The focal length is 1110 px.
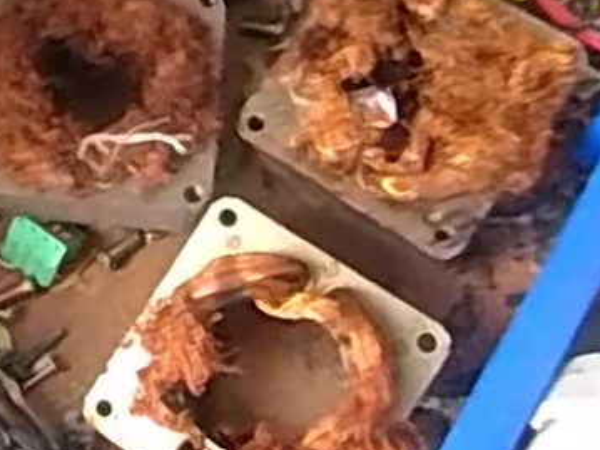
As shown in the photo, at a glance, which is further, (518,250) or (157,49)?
(518,250)

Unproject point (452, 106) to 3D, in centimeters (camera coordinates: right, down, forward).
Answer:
(4.6, -3.7, 35.5)

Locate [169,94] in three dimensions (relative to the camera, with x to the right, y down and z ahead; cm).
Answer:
(-4.0, -4.0, 33.9)

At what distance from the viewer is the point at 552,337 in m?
0.29

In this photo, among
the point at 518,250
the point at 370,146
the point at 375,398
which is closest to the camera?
the point at 375,398

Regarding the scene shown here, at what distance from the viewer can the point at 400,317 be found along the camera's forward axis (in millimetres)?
330

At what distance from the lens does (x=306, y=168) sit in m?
0.35

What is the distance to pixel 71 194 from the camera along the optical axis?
33.1cm

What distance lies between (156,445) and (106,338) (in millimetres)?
49

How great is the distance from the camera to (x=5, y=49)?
332 millimetres

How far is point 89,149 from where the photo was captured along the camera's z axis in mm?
329

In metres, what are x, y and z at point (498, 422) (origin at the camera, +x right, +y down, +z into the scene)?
(0.048, 0.049, 0.282)

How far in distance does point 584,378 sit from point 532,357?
0.042ft

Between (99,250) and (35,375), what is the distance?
0.154 feet

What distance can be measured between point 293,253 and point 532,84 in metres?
0.09

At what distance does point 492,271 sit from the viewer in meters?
0.39

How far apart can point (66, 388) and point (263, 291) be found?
80 mm

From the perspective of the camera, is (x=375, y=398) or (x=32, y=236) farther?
(x=32, y=236)

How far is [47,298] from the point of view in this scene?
361 mm

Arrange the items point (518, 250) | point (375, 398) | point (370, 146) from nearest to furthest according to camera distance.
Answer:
1. point (375, 398)
2. point (370, 146)
3. point (518, 250)

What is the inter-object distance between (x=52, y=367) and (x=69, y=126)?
0.262 feet

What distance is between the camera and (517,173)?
1.092 feet

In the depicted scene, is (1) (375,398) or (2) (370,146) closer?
(1) (375,398)
